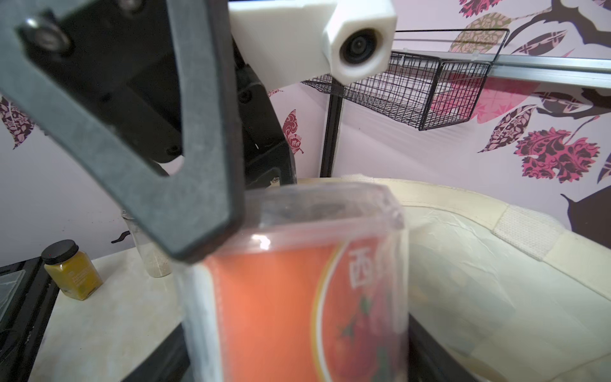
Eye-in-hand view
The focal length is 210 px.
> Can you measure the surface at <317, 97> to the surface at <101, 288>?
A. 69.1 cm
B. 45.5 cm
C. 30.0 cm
A
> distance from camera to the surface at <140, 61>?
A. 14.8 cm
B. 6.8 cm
B
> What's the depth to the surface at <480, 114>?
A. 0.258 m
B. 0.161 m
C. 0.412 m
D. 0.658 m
C
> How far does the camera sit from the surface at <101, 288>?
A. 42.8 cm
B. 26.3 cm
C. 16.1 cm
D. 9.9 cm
A
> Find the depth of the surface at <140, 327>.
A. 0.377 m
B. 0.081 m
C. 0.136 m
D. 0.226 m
A
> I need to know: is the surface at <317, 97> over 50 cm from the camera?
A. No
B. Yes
B
